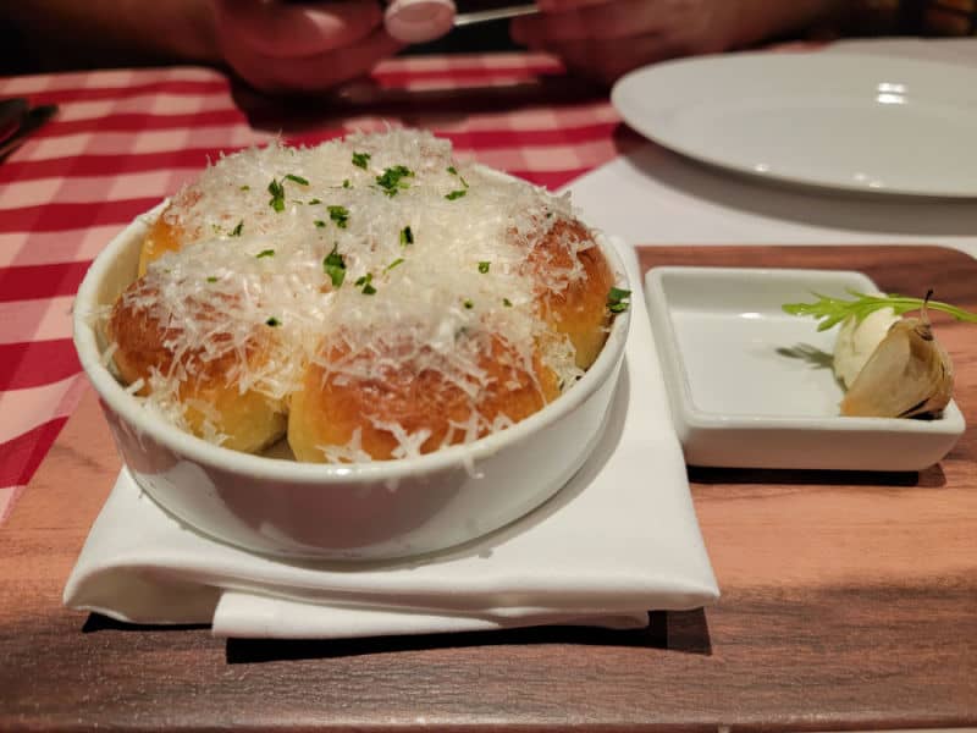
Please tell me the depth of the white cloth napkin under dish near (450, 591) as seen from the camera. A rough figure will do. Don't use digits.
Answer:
twenty-three centimetres
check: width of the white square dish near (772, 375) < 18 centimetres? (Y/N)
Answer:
Y
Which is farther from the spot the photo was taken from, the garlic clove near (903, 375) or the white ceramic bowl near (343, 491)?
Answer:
the garlic clove
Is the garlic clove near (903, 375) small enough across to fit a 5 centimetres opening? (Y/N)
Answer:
Y
